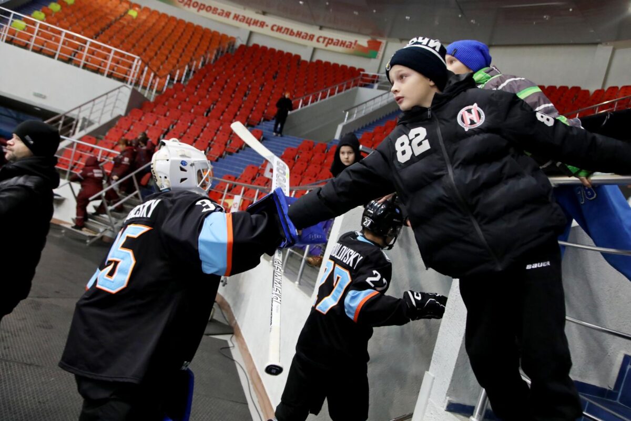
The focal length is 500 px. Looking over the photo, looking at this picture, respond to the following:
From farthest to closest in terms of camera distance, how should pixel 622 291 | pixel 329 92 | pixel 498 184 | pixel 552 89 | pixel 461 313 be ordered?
pixel 329 92
pixel 552 89
pixel 622 291
pixel 461 313
pixel 498 184

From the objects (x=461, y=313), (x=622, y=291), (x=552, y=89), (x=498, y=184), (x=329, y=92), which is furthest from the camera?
(x=329, y=92)

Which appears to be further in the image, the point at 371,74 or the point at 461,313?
the point at 371,74

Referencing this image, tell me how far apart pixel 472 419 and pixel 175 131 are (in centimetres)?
1178

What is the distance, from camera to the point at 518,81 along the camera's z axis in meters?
1.85

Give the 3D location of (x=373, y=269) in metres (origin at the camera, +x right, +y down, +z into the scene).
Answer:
(0.29, 0.30, 2.55)

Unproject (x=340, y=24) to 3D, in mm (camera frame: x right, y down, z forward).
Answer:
(891, -6610, 17797)

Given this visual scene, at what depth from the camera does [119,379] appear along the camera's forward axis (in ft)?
5.76

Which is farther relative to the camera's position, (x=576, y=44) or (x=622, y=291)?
(x=576, y=44)

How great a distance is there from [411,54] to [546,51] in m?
14.8

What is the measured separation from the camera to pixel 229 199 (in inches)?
323

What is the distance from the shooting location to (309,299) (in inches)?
141

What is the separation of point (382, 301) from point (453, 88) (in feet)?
3.75

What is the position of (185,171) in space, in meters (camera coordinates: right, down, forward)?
(-0.56, -0.17, 2.17)

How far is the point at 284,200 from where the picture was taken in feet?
6.00

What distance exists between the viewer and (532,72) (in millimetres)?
14648

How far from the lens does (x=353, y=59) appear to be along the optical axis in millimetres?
18281

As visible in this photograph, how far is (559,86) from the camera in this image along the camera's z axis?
13375 mm

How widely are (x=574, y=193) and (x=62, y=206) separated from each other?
10.3m

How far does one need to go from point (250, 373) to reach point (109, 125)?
10.4 meters

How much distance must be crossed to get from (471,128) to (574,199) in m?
0.54

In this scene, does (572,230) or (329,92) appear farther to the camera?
(329,92)

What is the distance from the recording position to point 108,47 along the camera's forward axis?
12.8m
